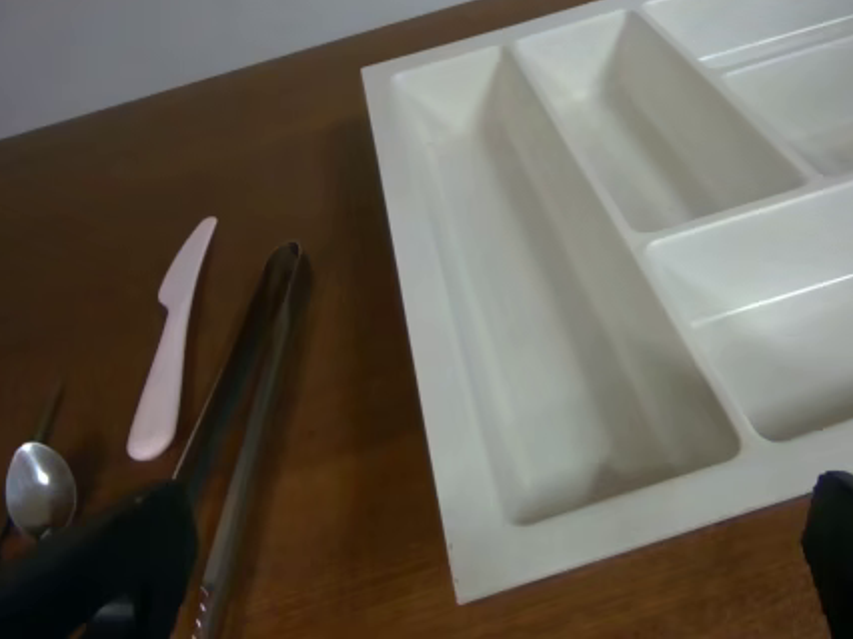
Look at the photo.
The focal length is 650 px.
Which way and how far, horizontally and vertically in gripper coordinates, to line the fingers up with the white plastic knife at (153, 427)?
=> 6.3 in left; 4.6 in down
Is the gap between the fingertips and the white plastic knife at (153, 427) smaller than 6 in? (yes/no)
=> no
